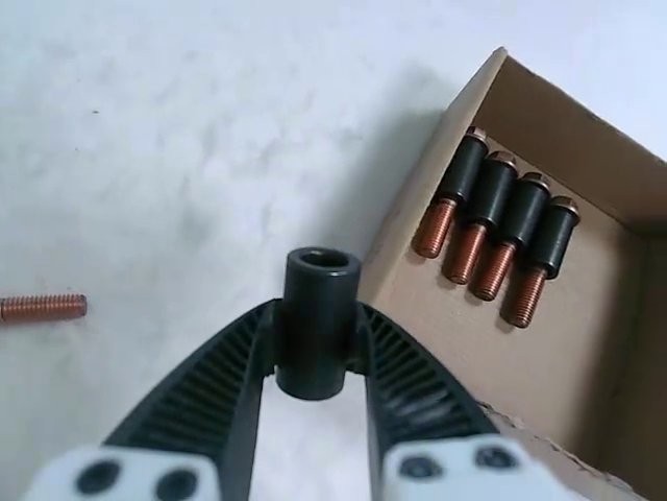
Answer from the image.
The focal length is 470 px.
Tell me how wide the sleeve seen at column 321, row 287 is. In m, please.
0.022 m

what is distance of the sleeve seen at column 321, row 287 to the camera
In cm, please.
11.9 cm

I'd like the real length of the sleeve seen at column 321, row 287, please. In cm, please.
4.2 cm

